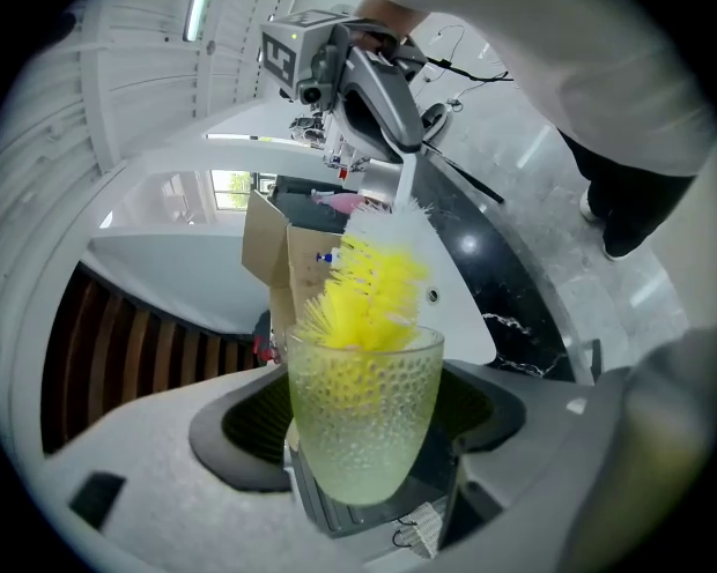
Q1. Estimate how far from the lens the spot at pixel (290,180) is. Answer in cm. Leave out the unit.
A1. 142.6

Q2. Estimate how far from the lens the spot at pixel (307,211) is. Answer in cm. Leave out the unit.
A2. 132.5

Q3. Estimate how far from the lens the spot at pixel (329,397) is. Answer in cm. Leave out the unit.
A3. 7.1

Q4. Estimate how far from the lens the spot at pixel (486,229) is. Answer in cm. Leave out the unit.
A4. 22.7

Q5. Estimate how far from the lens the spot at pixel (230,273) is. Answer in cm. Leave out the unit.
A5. 107.8

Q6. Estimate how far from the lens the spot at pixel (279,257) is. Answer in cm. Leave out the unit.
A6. 84.7

